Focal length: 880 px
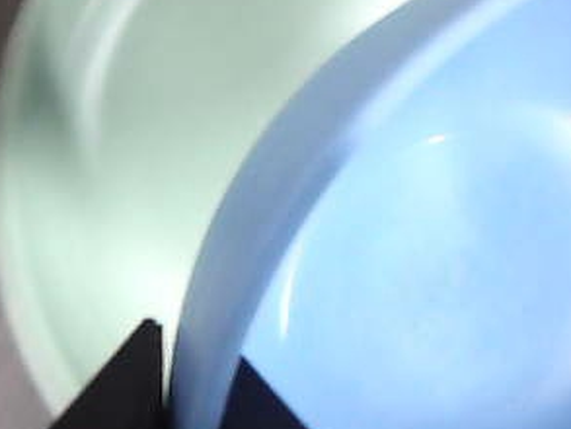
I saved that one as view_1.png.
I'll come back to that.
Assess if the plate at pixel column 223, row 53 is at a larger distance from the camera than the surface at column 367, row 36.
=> Yes
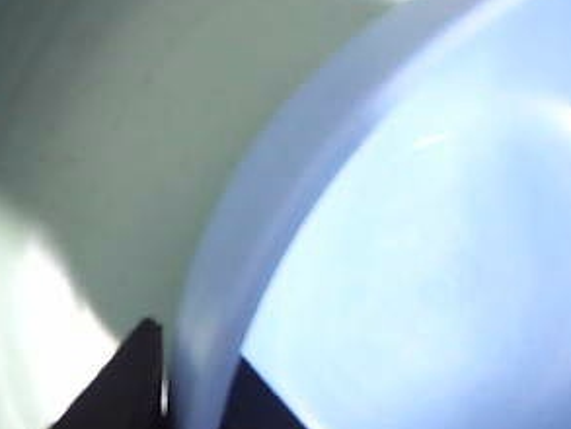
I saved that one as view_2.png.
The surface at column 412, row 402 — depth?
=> 17.3 centimetres
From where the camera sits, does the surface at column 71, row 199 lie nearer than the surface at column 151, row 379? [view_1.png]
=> No
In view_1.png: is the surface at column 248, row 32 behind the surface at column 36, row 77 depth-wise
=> Yes
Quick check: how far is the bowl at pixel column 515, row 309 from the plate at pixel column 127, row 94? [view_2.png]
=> 8.4 centimetres
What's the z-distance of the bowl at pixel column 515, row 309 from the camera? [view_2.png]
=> 17.6 centimetres
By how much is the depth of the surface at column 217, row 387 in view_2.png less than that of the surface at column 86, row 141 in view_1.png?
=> 12.4 centimetres
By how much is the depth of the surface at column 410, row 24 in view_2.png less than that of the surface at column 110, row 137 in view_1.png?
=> 11.7 centimetres
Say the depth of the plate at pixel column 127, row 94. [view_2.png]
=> 14.8 centimetres
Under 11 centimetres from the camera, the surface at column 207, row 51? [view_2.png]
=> No
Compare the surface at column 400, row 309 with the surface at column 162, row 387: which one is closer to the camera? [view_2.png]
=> The surface at column 162, row 387
